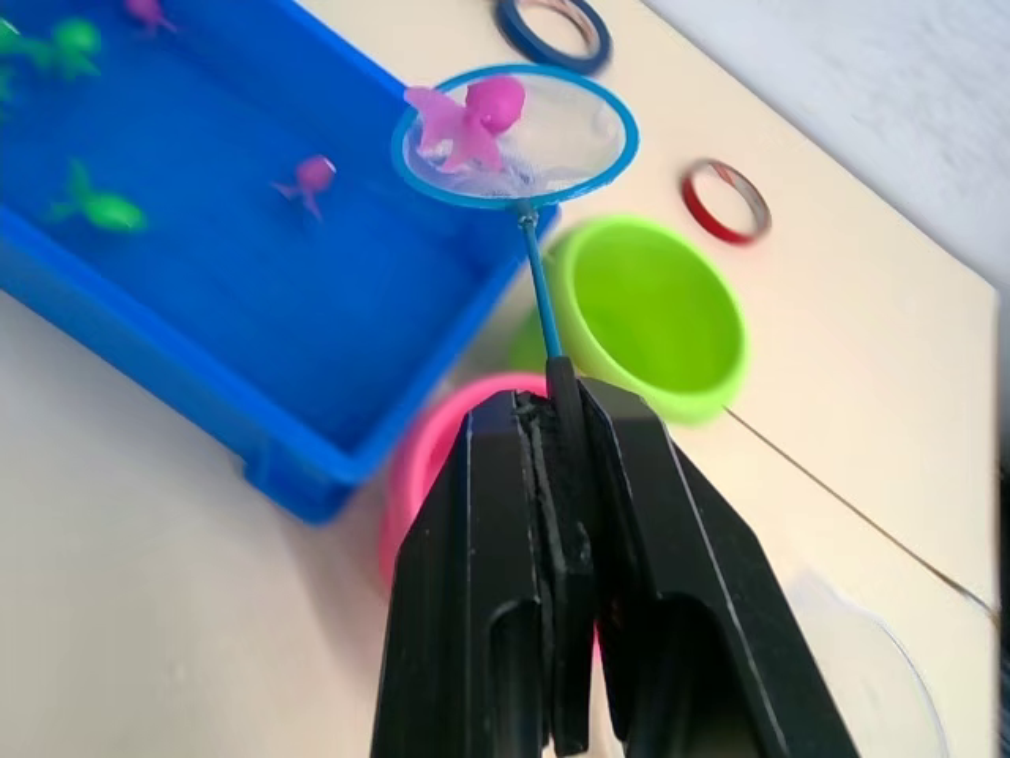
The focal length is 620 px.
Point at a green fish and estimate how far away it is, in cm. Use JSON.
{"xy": [111, 212], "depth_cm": 27.4}
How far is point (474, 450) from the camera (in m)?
0.073
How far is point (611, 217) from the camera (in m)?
0.312
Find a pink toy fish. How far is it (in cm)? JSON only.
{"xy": [313, 174], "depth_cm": 33.2}
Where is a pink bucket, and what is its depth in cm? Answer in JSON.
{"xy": [418, 458], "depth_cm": 24.0}
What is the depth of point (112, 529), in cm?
24.8
